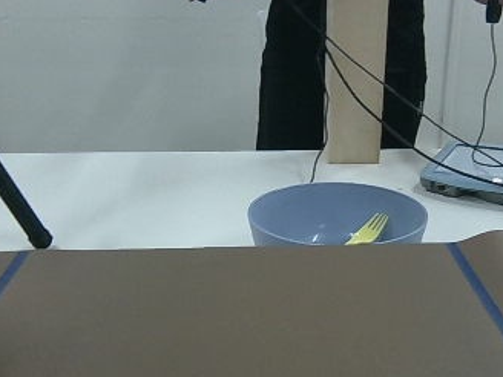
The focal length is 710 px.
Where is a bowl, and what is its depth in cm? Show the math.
Location: (319, 213)
Endpoints: (247, 213), (427, 213)
Span in pixels = 427 - 247 = 180 px
True span ≈ 19.6 cm
Distance from the camera = focal length · true span / span in pixels = 710 · 19.6 / 180 = 77.3 cm
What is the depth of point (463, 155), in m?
1.19
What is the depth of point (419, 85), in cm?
158.1
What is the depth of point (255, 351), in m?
0.50
